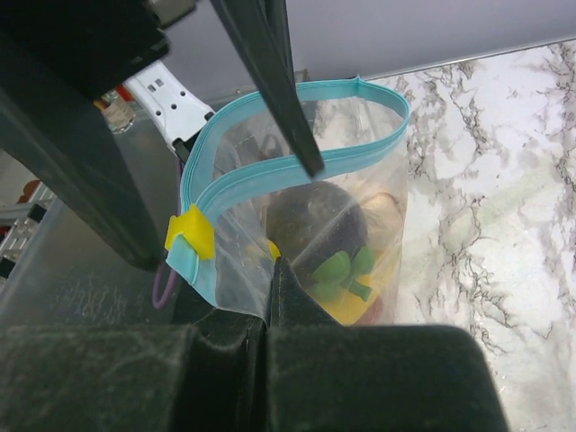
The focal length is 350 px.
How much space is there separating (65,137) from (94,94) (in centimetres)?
5.0

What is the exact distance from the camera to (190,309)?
45.0 cm

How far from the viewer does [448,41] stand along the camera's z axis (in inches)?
21.91

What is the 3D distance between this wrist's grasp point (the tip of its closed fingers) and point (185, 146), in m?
0.281

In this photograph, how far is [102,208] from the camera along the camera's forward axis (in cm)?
9.3

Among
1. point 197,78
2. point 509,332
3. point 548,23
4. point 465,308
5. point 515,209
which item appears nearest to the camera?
point 509,332

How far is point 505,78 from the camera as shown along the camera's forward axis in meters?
0.478

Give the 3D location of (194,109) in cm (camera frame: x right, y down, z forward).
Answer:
(-10.6, -12.1, 39.3)

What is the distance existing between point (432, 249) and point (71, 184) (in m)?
0.366

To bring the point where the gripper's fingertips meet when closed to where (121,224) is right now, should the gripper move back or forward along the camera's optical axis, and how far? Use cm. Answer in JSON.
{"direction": "back", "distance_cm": 5.3}

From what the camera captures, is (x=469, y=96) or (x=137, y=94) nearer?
(x=137, y=94)

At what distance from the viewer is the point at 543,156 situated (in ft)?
1.309

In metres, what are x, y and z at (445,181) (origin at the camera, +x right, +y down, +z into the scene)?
(0.188, -0.044, 0.425)

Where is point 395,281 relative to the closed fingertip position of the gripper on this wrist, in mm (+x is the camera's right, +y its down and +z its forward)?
(117, 47, 224)

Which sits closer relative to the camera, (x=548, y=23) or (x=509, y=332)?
(x=509, y=332)

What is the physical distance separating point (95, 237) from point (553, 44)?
755 mm

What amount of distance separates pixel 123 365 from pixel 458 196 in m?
0.433

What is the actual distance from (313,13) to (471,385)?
2.046 feet

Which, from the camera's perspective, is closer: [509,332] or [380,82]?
[509,332]

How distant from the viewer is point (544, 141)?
1.337 ft

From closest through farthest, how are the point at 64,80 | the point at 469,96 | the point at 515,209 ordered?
the point at 64,80
the point at 515,209
the point at 469,96

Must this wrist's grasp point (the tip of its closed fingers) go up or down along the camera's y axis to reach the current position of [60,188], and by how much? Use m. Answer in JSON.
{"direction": "up", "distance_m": 0.027}

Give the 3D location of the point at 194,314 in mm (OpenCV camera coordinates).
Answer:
(-120, 121, 443)

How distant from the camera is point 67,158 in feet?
0.292

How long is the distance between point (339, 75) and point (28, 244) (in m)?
0.657

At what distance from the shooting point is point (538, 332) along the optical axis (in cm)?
31.1

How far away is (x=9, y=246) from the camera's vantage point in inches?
26.28
